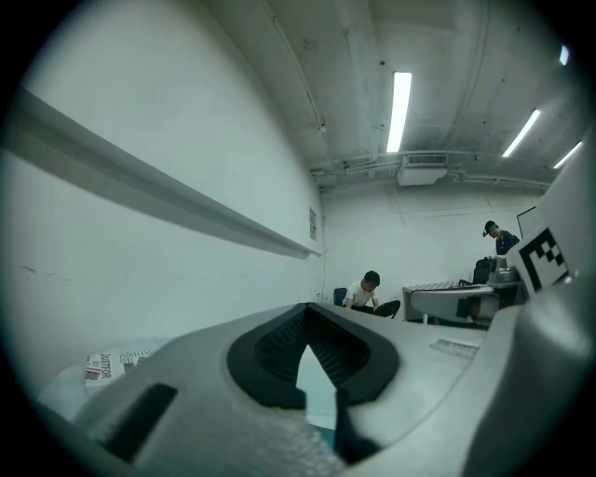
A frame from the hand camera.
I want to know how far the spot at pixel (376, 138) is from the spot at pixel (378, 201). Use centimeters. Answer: 127.0cm
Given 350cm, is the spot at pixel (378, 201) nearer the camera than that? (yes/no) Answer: Yes
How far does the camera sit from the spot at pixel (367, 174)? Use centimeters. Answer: 280.9cm
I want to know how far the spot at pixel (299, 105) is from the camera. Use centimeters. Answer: 137.2cm
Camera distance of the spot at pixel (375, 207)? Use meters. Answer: 2.674m
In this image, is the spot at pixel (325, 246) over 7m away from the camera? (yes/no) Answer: No
